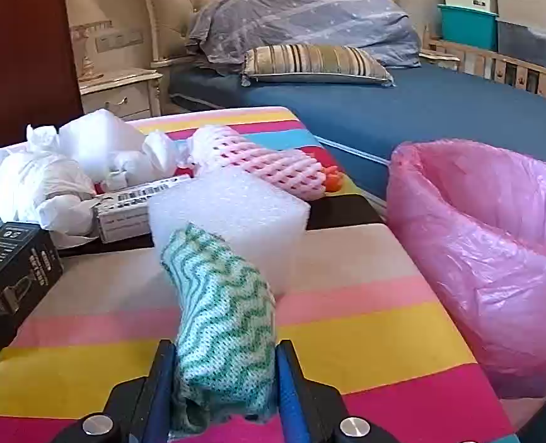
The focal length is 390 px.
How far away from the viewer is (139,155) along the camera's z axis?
28.6 cm

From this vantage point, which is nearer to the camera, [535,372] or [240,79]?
[535,372]

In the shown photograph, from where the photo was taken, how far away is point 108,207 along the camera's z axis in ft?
0.814

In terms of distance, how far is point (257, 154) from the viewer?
26.0 centimetres

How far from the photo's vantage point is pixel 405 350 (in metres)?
0.176

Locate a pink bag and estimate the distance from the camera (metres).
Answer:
(517, 246), 0.199 metres

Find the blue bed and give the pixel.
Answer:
[441, 107]

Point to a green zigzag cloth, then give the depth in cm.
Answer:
(224, 321), 10.5 cm

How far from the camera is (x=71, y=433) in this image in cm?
6.3

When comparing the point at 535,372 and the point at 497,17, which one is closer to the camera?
the point at 535,372

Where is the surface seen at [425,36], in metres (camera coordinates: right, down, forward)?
(1.402, -1.675, 3.034)

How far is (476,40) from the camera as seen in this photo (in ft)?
9.069

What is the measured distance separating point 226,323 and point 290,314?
3.86 inches

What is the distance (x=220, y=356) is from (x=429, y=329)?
0.132 metres

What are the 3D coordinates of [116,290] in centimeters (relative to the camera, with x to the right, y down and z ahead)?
(-9.2, 4.0, 21.3)

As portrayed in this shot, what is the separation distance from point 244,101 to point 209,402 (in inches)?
54.15

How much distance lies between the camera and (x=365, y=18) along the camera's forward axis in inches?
71.68

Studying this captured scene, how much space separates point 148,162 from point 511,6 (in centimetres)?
340.0

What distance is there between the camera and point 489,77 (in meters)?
2.783

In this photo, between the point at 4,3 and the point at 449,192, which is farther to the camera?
the point at 4,3
